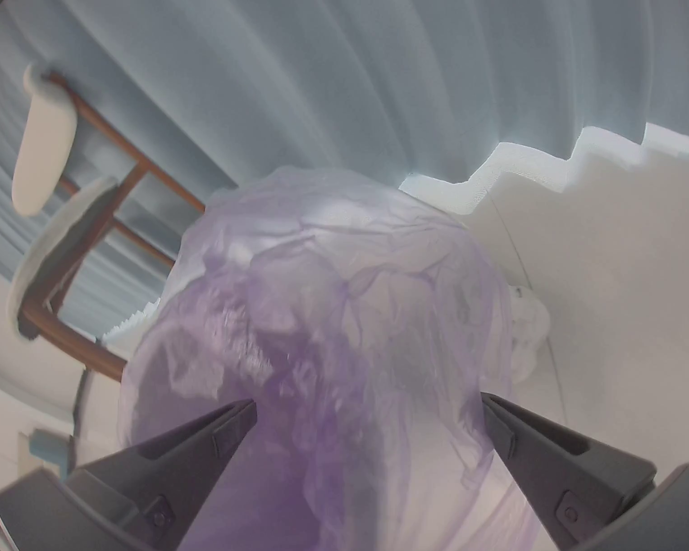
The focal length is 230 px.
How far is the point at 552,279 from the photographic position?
22.4cm

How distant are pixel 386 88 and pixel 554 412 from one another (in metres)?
0.487

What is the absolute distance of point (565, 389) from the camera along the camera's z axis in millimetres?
161

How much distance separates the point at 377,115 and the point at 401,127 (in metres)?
0.047

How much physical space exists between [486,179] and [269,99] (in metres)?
0.422

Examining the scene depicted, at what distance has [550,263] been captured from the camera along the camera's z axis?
0.766 feet

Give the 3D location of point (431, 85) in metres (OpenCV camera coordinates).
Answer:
(0.111, -0.261, 0.253)

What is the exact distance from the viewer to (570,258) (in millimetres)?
218

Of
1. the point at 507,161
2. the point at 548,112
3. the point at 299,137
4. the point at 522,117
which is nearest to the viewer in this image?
the point at 548,112

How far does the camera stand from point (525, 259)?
0.849ft

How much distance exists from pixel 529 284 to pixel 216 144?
0.549 meters

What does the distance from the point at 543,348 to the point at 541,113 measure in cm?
36.5

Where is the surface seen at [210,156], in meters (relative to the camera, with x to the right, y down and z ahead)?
(-0.254, -0.224, 0.384)

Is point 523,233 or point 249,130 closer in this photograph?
point 523,233

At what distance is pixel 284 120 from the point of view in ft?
1.300

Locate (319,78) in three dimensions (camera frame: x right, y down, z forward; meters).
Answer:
(-0.041, -0.281, 0.278)

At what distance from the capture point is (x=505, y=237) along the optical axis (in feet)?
0.963

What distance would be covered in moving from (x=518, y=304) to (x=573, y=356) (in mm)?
99

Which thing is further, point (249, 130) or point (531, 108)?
point (249, 130)

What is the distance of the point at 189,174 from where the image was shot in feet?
1.495

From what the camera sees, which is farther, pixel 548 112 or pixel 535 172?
pixel 535 172

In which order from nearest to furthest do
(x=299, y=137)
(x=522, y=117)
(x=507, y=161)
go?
(x=522, y=117)
(x=507, y=161)
(x=299, y=137)

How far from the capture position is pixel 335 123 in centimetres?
32.2
